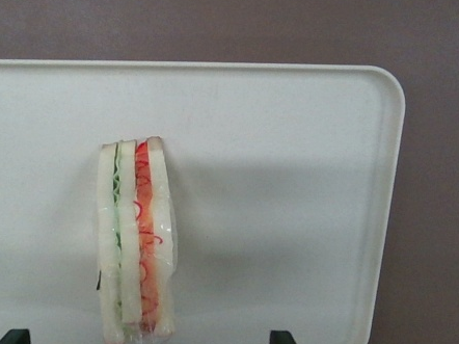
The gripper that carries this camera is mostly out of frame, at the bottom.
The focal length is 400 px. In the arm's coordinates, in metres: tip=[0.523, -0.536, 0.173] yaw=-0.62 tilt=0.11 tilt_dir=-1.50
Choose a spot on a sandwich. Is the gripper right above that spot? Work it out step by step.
Sandwich: at (138, 247)
Going straight down, the gripper lands at: (152, 249)
Offset right in the picture ≈ -0.010 m
Offset up in the picture ≈ 0.000 m
Picture right, in the arm's axes = (cos(yaw), sin(yaw)) = (cos(-0.62), sin(-0.62)) = (0.814, -0.581)
Picture up, in the arm's axes = (-sin(yaw), cos(yaw)) = (0.581, 0.814)
Move = offset right × picture right + offset up × picture up = -0.010 × (0.814, -0.581) + 0.000 × (0.581, 0.814) = (-0.008, 0.006) m
Goal = tip + move = (0.523, -0.536) + (-0.008, 0.006) = (0.515, -0.530) m
Length of the move = √((-0.008)² + 0.006²) = 0.010 m
Lined up (within 0.02 m)? 0.010 < 0.02, so yes
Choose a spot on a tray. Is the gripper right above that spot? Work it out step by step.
Tray: at (285, 211)
Going straight down, the gripper lands at: (152, 249)
Offset right in the picture ≈ 0.110 m
Offset up in the picture ≈ 0.002 m
Picture right, in the arm's axes = (cos(yaw), sin(yaw)) = (cos(-0.62), sin(-0.62)) = (0.814, -0.581)
Picture up, in the arm's axes = (-sin(yaw), cos(yaw)) = (0.581, 0.814)
Move = offset right × picture right + offset up × picture up = 0.110 × (0.814, -0.581) + 0.002 × (0.581, 0.814) = (0.091, -0.062) m
Goal = tip + move = (0.523, -0.536) + (0.091, -0.062) = (0.614, -0.598) m
Length of the move = √(0.091² + (-0.062)²) = 0.110 m
Lined up (within 0.02 m)? 0.110 ≥ 0.02, so no
